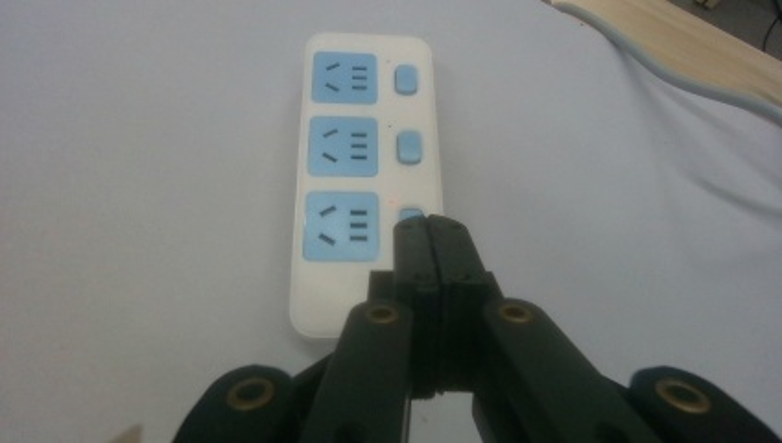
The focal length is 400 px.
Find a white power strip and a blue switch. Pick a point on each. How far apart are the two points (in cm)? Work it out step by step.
White power strip: pixel (367, 185), depth ≈ 19.2 cm
Blue switch: pixel (408, 139), depth ≈ 20.2 cm
Difference across the image ≈ 3.1 cm
Depth difference = 20.2 − 19.2 = 1.0 cm
Total distance = √(difference across the image² + depth difference²) = √(3.1² + 1.0²) = 3.3 cm
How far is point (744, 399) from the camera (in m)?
0.205
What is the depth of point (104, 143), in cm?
21.9
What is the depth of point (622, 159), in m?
0.248
